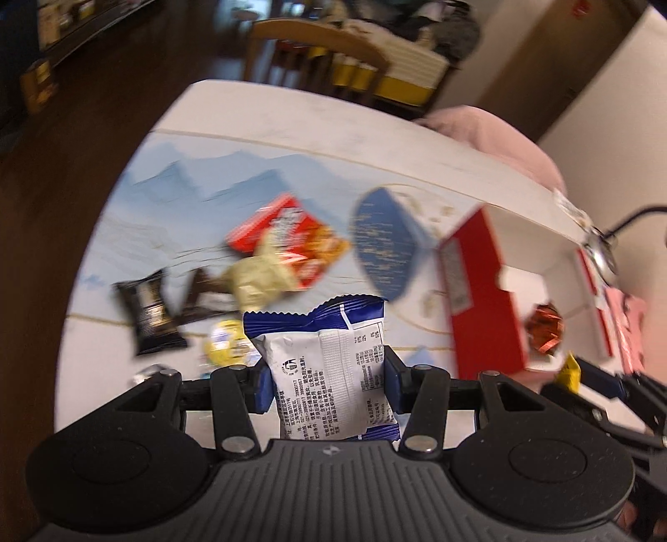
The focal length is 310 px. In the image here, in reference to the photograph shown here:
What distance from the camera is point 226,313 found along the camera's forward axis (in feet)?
0.965

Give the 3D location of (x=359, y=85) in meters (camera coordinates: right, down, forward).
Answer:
(0.190, -1.226, 1.709)

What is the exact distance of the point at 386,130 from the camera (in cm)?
54.0

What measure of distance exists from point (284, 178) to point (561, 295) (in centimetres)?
50.9

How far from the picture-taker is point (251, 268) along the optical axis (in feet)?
0.888

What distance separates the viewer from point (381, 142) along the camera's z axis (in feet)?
1.683

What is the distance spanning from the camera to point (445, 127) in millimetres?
786

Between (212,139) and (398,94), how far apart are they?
180.2 centimetres

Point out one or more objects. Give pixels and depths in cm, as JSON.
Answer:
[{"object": "box", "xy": [480, 292], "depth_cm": 33.1}, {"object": "black packet", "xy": [149, 313], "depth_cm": 24.3}, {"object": "blue-and-white snack packet", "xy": [329, 355], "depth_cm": 12.4}]

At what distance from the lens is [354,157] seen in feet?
1.536

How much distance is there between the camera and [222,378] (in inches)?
3.71

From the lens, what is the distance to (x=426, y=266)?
410 mm

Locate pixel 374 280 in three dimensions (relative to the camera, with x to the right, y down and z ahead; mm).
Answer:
(53, 2, 371)

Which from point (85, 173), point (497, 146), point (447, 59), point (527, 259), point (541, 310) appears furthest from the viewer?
point (447, 59)

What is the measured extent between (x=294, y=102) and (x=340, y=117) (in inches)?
3.48

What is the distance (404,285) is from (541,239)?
0.830 feet

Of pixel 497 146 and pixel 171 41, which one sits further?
pixel 171 41

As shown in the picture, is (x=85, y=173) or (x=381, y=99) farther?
(x=381, y=99)
